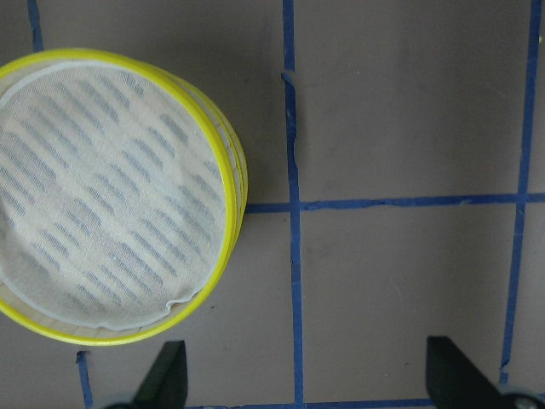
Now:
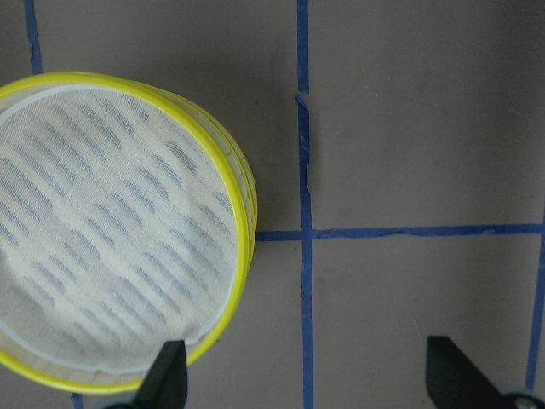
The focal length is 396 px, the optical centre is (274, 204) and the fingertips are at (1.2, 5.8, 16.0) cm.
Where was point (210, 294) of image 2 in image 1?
[203, 257]
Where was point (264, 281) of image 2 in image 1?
[255, 250]
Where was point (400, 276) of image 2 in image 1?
[383, 245]
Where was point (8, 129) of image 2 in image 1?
[14, 104]
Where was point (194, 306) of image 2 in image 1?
[188, 268]
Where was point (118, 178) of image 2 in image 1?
[116, 149]
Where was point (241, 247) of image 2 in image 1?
[229, 213]
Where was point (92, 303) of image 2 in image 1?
[94, 267]
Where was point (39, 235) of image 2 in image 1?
[44, 203]
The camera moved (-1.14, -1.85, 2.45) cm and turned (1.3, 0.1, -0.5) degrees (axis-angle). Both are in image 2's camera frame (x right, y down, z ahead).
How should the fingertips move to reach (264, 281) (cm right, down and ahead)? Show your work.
Match in image 1: (255, 250)
Lens distortion: small
With the camera's turn undone = (255, 250) rotated by (-1.3, -0.1, 0.5) degrees = (254, 259)
Disparity in y = 259 - 281 = -22 px
Pixels from centre = 259 - 204 = 55 px
Depth = (focal length * move down - pixels from centre * move ahead) / disparity = (396 * (-1.85) - 55 * 2.45) / (-22) = (-732.6 - 134.75) / (-22) = -867.35 / (-22) = 39.4 cm
Right of the camera = (x - centre x) * depth / focal length = (264 - 274) * 39.4 / 396 = -1.0 cm
Down from the camera = (y - centre y) * depth / focal length = (281 - 204) * 39.4 / 396 = 7.7 cm
Offset = (right, down, depth) - fingertips = (-1.0, 7.7, 39.4) - (1.2, 5.8, 16.0) = (-2.2, 1.9, 23.4) cm
Would closing now pinch that exact spot? no
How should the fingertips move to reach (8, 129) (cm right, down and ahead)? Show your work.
Match in image 1: (14, 104)
Lens distortion: small
With the camera's turn undone = (14, 104) rotated by (-1.3, -0.1, 0.5) degrees = (15, 111)
Disparity in y = 111 - 129 = -18 px
Pixels from centre = 111 - 204 = -93 px
Depth = (focal length * move down - pixels from centre * move ahead) / disparity = (396 * (-1.85) - (-93) * 2.45) / (-18) = (-732.6 - (-227.85)) / (-18) = -504.75 / (-18) = 28.0 cm
Right of the camera = (x - centre x) * depth / focal length = (8 - 274) * 28.0 / 396 = -18.8 cm
Down from the camera = (y - centre y) * depth / focal length = (129 - 204) * 28.0 / 396 = -5.3 cm
Offset = (right, down, depth) - fingertips = (-18.8, -5.3, 28.0) - (1.2, 5.8, 16.0) = (-20.0, -11.1, 12.0) cm
Would closing now pinch that exact spot? no
